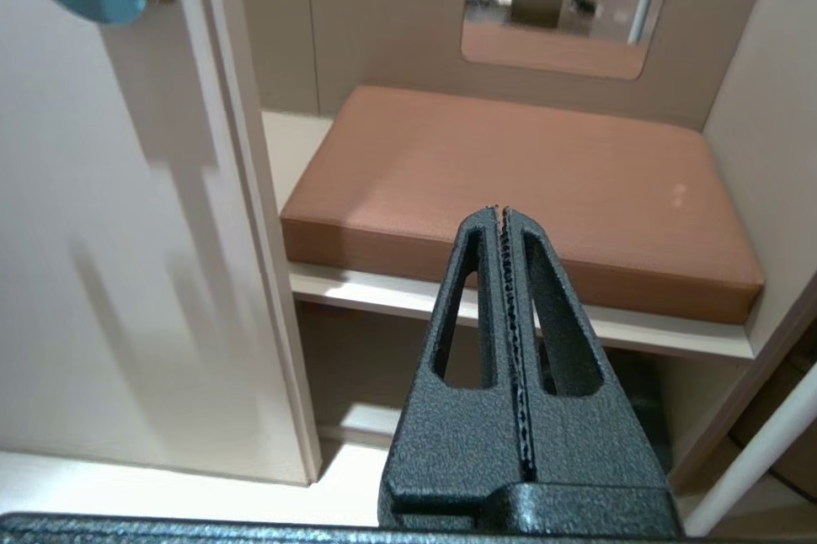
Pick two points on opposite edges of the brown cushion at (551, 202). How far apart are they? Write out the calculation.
Real size ≈ 68.6 cm
Endpoints: (308, 167), (743, 230)
Size in the image = √((743 - 308)² + (230 - 167)²) = 440 px
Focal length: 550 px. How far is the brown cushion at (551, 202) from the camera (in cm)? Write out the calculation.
Distance = focal length · real size / size in the image = 550 · 68.6 / 440 = 85.8 cm
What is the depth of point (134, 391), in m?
0.846
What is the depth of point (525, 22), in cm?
102.3
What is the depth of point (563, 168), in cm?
92.7
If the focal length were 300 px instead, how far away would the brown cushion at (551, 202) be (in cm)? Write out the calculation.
Distance = focal length · real size / size in the image = 300 · 68.6 / 440 = 46.8 cm
